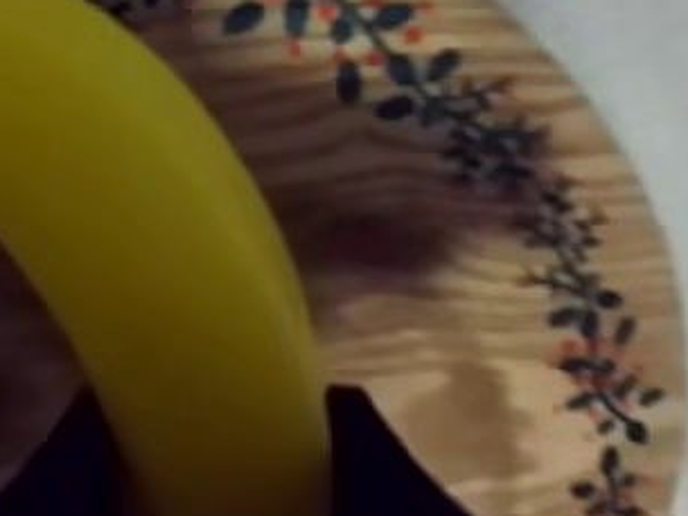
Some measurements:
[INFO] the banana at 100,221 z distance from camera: 0.10 meters.
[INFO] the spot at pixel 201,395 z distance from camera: 0.10 meters.
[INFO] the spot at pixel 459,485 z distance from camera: 0.20 meters.
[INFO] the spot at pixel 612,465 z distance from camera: 0.21 meters.
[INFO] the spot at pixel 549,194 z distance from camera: 0.18 meters.
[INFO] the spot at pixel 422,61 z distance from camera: 0.16 meters.
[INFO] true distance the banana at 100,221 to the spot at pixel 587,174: 0.11 meters.
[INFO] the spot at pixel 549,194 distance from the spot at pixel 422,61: 0.04 meters.
